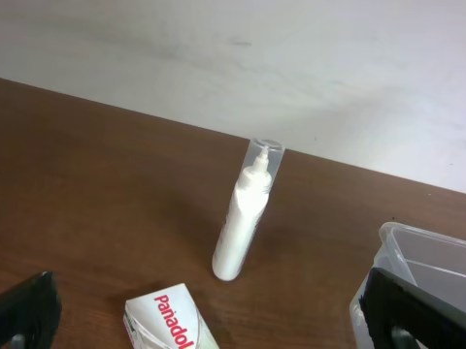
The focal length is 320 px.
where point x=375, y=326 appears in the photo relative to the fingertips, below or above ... below
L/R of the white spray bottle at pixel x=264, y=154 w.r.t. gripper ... right
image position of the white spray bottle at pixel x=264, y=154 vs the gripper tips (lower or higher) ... higher
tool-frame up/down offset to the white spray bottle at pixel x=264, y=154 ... down by 2.6 centimetres
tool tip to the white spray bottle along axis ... 16.7 centimetres
